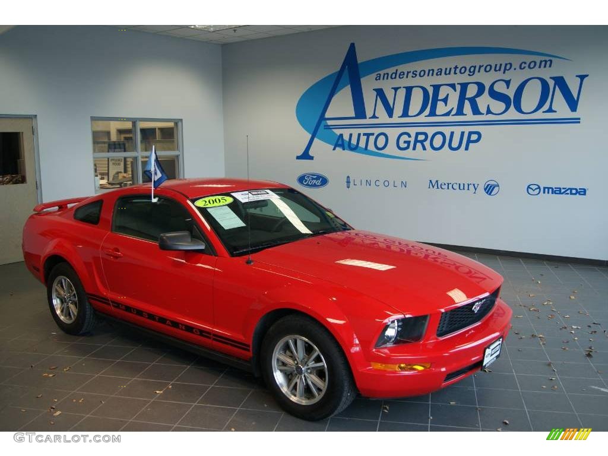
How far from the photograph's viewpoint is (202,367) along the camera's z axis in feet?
14.2

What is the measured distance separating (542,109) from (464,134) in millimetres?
1151

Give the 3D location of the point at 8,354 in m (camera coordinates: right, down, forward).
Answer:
(-2.49, 1.06, 4.68)

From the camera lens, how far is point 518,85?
799 cm

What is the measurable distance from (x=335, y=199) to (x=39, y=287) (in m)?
5.17

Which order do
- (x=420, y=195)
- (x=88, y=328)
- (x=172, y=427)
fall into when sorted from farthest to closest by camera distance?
(x=420, y=195) → (x=88, y=328) → (x=172, y=427)

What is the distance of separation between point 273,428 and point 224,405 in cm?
47

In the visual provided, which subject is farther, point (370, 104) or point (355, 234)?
point (370, 104)

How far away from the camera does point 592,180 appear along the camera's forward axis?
7648 millimetres

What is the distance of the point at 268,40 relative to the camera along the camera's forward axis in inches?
407

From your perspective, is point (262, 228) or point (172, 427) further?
point (262, 228)

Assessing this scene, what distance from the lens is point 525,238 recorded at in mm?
8227

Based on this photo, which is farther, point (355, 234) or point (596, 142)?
point (596, 142)

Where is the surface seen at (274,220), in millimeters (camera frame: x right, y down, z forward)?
(-232, -59, 4395)

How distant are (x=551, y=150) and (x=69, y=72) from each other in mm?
7322

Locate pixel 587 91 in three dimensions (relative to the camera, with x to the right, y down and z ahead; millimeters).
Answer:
(3832, -1850, 7520)

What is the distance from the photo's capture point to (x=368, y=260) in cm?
378

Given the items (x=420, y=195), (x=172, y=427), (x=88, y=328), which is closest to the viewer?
(x=172, y=427)

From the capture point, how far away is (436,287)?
3422 mm

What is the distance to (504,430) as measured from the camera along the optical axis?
3.41 metres

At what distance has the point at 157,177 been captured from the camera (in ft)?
14.9

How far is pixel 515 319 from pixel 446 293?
2520 mm

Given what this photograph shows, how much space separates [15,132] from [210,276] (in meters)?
5.82
